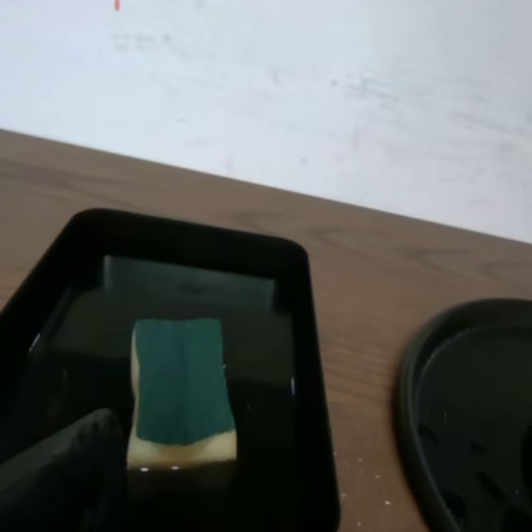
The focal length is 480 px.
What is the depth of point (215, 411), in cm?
25.6
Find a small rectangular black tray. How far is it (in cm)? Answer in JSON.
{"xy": [132, 266], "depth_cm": 39.9}
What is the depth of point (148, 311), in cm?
35.8
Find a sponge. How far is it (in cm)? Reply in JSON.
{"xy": [183, 423], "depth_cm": 24.8}
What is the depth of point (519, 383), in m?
0.39
